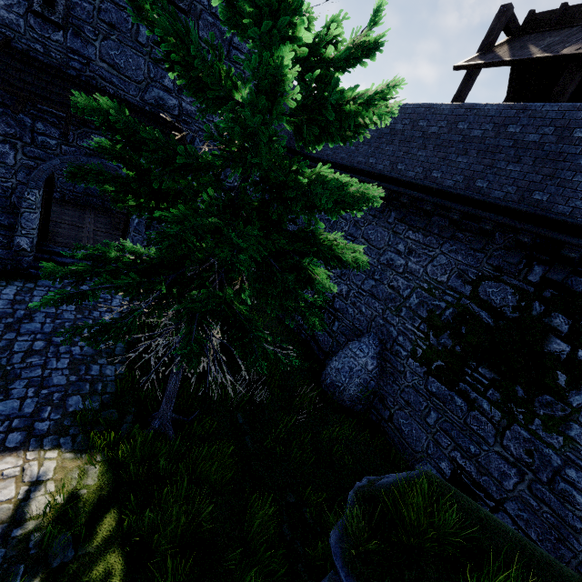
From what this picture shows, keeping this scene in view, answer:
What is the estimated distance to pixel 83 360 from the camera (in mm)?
7367

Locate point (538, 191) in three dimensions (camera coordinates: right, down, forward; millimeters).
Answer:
(6131, -2463, 7199)

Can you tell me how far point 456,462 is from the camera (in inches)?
327

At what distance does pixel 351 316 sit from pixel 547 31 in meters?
11.2

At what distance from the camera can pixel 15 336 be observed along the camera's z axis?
7.28 meters

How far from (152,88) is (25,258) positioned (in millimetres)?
7148

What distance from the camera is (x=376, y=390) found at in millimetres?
10633

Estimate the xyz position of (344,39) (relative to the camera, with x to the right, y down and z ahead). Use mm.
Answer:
(813, -3841, 4445)

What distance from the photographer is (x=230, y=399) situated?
27.2ft

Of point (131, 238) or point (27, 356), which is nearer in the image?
point (27, 356)

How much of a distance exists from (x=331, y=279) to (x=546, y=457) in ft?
29.0

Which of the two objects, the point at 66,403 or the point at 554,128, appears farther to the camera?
the point at 554,128

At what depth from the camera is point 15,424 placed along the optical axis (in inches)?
214

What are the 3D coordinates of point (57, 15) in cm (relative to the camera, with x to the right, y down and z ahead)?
(-624, -738, 778)

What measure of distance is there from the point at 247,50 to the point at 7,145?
8.21 metres

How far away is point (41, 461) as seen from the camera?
509 cm

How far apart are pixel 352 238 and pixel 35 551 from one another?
39.7 ft

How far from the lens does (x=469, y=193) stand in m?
8.49

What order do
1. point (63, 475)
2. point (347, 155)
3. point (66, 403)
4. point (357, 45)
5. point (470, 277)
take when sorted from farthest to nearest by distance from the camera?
point (347, 155)
point (470, 277)
point (66, 403)
point (63, 475)
point (357, 45)

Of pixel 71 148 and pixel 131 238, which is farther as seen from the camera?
pixel 131 238

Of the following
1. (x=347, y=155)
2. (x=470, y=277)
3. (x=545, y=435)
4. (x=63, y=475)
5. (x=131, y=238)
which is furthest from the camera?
(x=347, y=155)

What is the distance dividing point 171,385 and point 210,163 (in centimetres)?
431

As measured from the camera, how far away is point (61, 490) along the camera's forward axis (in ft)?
16.0
